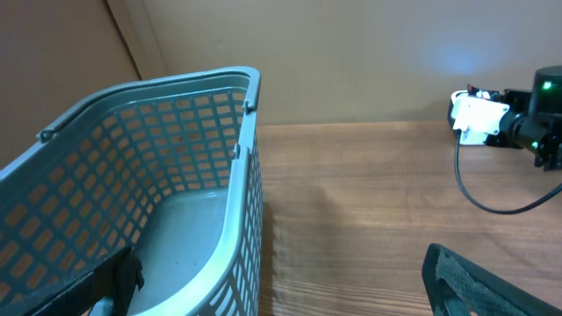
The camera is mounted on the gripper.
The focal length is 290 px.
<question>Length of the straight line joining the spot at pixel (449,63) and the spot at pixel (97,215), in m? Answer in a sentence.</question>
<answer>In the real scene, the spot at pixel (449,63) and the spot at pixel (97,215) are separated by 0.819 metres, point to point.</answer>
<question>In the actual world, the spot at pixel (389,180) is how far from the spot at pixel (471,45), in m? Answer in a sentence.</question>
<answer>Taking depth into account, the spot at pixel (389,180) and the spot at pixel (471,45) are 0.389 metres apart.</answer>
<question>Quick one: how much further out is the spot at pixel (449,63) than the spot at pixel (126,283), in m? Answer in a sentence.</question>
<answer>From the camera, the spot at pixel (449,63) is more distant than the spot at pixel (126,283) by 0.614 metres.</answer>
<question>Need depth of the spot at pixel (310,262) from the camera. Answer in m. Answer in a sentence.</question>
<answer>The z-distance from the camera to the spot at pixel (310,262) is 0.483 metres.</answer>
